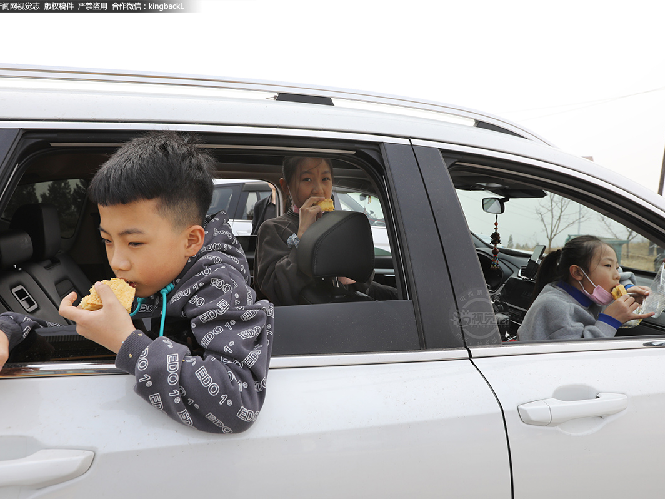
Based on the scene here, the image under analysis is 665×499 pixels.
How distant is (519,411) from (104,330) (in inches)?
38.6

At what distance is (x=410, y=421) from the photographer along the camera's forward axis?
104 centimetres

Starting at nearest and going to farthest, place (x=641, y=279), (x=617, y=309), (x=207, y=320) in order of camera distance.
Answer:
(x=207, y=320) < (x=617, y=309) < (x=641, y=279)

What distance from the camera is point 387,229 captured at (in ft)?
4.51

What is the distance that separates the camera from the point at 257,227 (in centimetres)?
365

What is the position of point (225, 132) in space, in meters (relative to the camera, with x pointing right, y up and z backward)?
(-0.29, 0.31, -1.20)

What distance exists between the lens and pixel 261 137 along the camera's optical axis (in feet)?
4.07

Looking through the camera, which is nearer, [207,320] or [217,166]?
[207,320]

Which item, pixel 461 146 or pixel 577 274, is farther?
pixel 577 274

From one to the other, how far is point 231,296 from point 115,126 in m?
0.54

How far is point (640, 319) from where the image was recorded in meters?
1.87

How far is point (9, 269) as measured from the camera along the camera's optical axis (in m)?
1.81

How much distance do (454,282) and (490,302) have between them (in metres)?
0.14

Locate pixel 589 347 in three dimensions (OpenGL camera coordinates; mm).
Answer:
(772, -295, -1318)

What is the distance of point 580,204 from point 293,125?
1111 mm

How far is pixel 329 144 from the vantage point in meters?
1.28

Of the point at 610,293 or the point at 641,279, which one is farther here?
the point at 641,279

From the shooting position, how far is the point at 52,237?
6.54 feet

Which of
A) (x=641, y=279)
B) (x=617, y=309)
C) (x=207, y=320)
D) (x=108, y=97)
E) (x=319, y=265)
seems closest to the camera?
(x=207, y=320)

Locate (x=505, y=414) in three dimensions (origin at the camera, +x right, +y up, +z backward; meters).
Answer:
(0.43, -0.41, -1.09)

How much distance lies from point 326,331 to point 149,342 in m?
0.45

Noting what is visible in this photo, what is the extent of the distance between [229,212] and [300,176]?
111 inches

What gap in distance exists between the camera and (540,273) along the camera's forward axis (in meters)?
2.27
